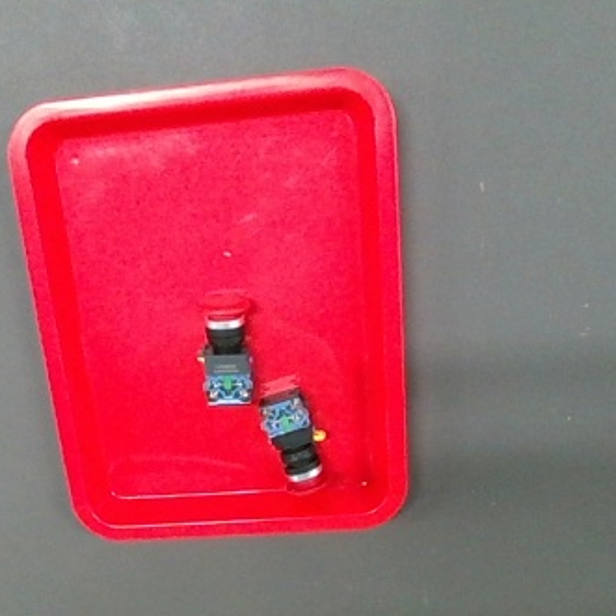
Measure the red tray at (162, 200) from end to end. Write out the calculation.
Actual size: about 33.0 cm
Edge pixels: (198, 86), (231, 532)
Apparent size = sqrt((231 - 198)^2 + (532 - 86)^2) = 447 px
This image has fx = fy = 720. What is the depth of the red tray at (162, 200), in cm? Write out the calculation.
Depth = focal length * actual size / apparent size = 720 * 33.0 / 447 = 53.2 cm
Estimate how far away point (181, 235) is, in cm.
53.2
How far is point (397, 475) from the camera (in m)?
0.553
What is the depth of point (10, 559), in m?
0.632
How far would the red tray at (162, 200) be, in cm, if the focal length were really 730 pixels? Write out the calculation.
Depth = focal length * actual size / apparent size = 730 * 33.0 / 447 = 53.9 cm
